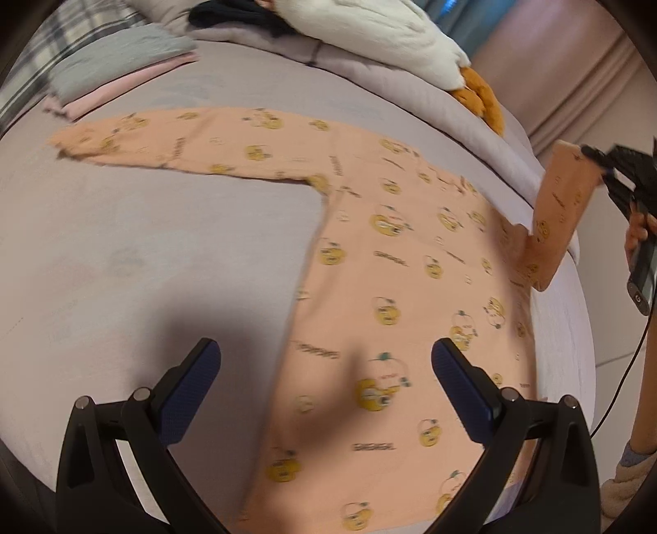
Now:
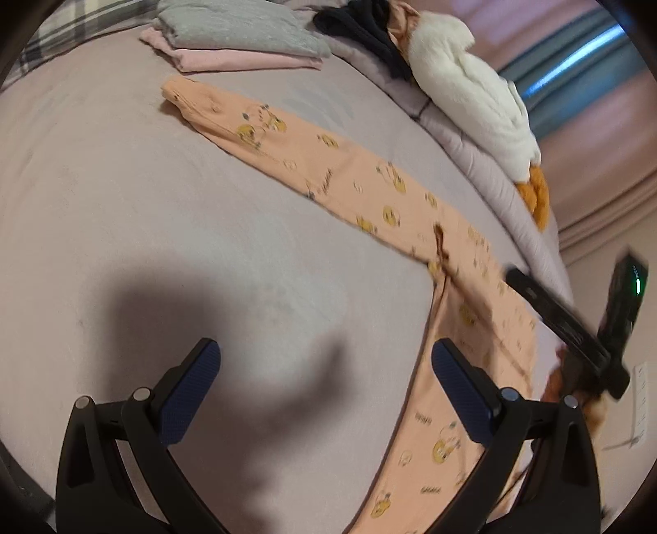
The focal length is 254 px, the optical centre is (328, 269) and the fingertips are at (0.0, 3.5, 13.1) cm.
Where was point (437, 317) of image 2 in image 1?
[328, 230]
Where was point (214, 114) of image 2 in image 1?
[85, 142]
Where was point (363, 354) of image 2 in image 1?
[219, 288]
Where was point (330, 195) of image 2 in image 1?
[183, 158]
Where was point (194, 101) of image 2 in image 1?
[71, 140]
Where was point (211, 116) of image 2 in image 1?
[83, 145]
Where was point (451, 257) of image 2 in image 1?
[345, 168]
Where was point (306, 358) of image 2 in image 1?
[158, 302]
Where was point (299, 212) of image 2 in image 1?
[154, 183]
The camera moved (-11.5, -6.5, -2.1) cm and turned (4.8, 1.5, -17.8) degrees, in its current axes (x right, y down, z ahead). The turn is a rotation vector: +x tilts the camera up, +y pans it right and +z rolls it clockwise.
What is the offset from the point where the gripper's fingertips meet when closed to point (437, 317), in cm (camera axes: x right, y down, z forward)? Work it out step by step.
In image 1: (328, 230)
Lens distortion: too large to triangulate
Depth by eye ≈ 24.9 cm
Right of the camera ≈ 11.6 cm
Down from the camera ≈ 5.1 cm
From the fingertips = (right, down, depth) - fingertips = (11.6, 5.1, 24.9) - (0.0, 3.5, 13.1) = (11.6, 1.6, 11.8) cm
If I closed now, would that point be between the fingertips? no
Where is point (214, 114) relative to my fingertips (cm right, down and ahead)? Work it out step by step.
In image 1: (85, 142)
Lens distortion: too large to triangulate
Depth by eye ≈ 19.5 cm
Right of the camera ≈ -11.2 cm
Down from the camera ≈ -15.2 cm
From the fingertips = (right, down, depth) - fingertips = (-11.2, -15.2, 19.5) - (0.0, 3.5, 13.1) = (-11.2, -18.7, 6.4) cm
If I closed now, would that point be between the fingertips? no
